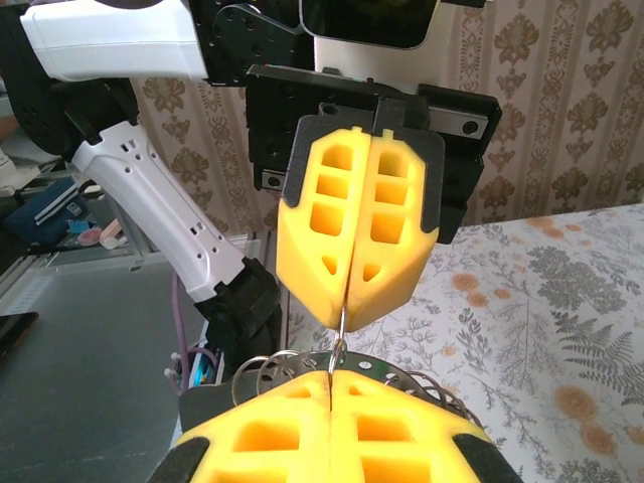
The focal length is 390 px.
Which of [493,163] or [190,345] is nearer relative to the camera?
[190,345]

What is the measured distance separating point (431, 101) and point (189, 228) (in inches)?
12.34

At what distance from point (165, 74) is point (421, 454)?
0.296 metres

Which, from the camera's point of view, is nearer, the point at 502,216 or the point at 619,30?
the point at 619,30

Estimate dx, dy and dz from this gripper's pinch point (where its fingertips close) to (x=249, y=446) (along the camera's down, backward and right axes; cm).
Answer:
(0.1, 2.4, -1.5)

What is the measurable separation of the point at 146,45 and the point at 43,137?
0.534ft

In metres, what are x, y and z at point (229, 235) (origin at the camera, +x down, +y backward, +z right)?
(-0.010, -0.792, -0.191)

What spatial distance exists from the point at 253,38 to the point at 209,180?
0.530 meters

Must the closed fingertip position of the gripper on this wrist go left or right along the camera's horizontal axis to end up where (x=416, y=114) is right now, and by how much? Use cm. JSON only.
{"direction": "right", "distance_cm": 3.3}

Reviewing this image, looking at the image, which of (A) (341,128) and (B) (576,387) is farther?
(B) (576,387)

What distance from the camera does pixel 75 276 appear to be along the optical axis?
2.445 ft

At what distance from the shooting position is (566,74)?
2.110ft

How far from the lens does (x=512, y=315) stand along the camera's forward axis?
21.01 inches

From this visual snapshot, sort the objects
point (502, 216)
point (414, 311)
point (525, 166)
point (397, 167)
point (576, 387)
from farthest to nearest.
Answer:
point (502, 216) > point (525, 166) > point (414, 311) > point (576, 387) > point (397, 167)

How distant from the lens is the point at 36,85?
1.068ft

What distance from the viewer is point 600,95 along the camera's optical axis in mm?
665

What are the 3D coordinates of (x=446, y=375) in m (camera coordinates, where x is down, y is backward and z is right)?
(0.162, -0.471, 0.146)

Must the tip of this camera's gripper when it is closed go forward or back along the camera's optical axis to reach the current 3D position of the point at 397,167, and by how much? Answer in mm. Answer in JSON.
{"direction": "forward", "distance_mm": 43}

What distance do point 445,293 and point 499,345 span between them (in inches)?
4.43

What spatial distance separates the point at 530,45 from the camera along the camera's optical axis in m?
0.615

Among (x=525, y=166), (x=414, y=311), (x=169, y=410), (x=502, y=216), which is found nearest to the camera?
(x=169, y=410)

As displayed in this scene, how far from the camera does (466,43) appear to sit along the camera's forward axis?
0.610 metres

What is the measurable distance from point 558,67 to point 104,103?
2.191ft

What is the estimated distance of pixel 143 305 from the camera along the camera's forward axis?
651mm

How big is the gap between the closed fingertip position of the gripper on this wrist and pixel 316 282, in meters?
0.032

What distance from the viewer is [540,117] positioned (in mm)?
683

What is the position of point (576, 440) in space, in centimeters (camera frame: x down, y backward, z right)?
(20.1, -39.2, 25.4)
